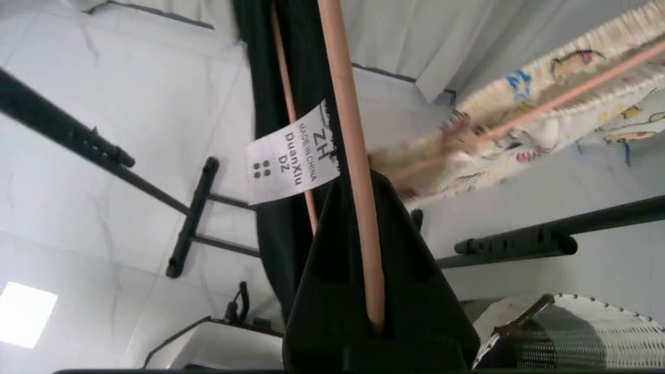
Is point column 85, row 138 or is point column 275, row 347 the farther one from the camera?
A) point column 85, row 138
B) point column 275, row 347
B
Is point column 221, row 118 or is point column 552, row 326 the farther one from the camera?
A) point column 221, row 118
B) point column 552, row 326
A
Is point column 81, row 345 or is point column 229, row 75 the farther one from the camera?
A) point column 229, row 75
B) point column 81, row 345
A
What is the depth value of point column 188, row 139?
A) 189.3 centimetres
B) 75.1 centimetres
C) 119.2 centimetres
C
What's the distance between point column 221, row 118 and point column 229, row 75?
A) 63.8 centimetres
B) 18.0 centimetres
C) 120.1 centimetres
D) 33.9 centimetres
B
